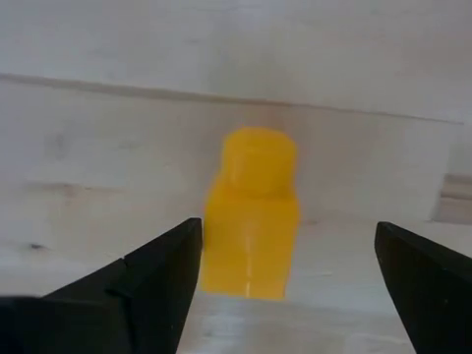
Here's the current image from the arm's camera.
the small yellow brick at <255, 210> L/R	Left
